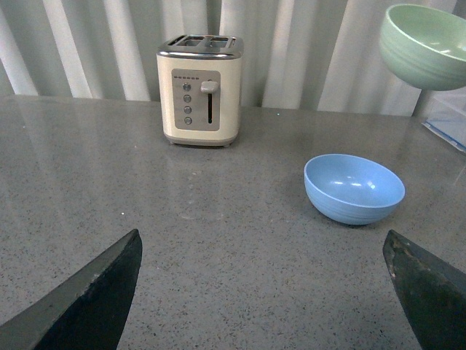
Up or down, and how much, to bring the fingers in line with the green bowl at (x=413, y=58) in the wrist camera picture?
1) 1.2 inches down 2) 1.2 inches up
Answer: 2)
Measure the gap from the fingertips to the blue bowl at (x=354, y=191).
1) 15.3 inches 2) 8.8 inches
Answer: 1)
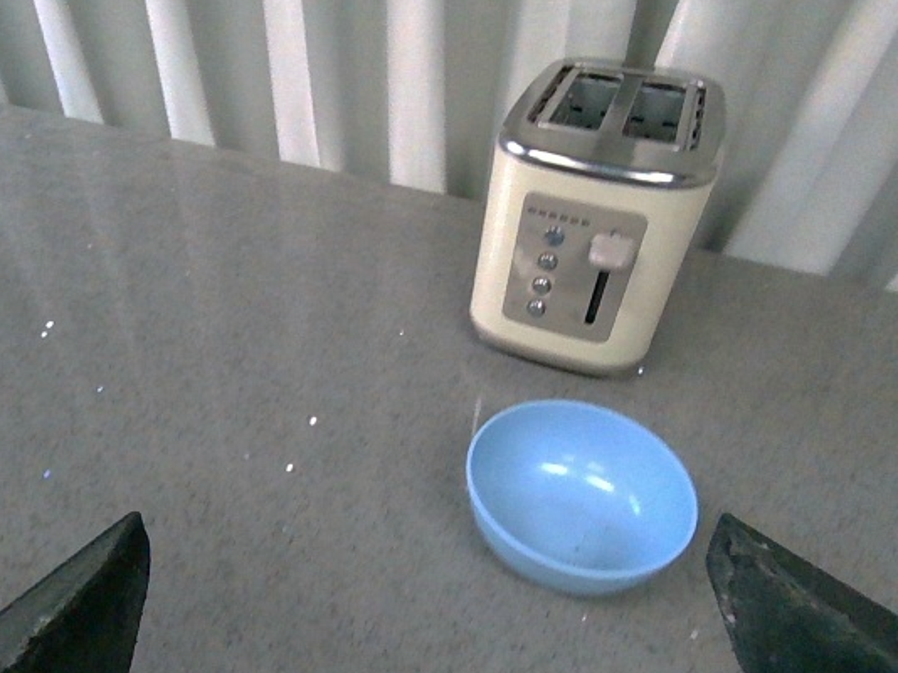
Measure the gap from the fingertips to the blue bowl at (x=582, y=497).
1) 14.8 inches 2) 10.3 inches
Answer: 1)
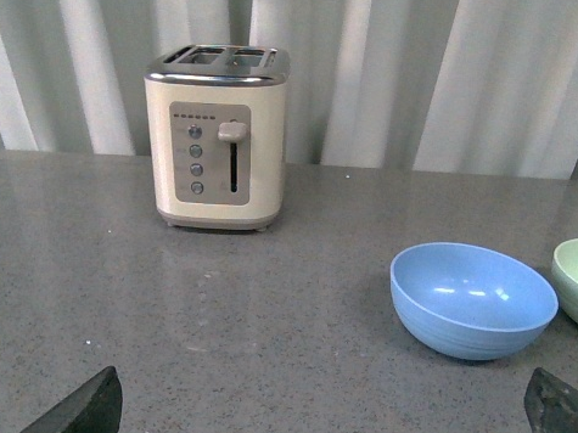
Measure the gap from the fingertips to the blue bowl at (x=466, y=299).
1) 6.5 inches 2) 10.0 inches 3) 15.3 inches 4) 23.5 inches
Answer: 3)
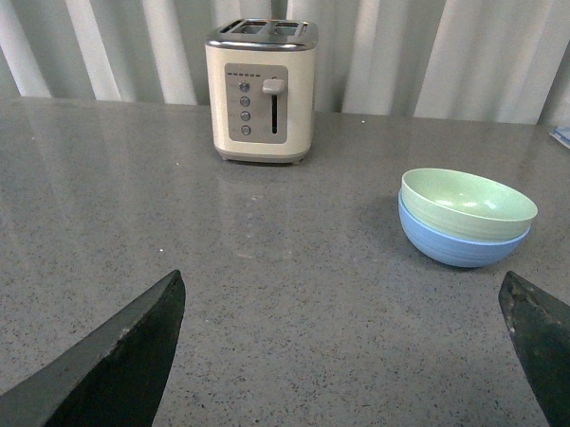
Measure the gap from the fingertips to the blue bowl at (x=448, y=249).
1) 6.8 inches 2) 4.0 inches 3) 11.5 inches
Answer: 3)
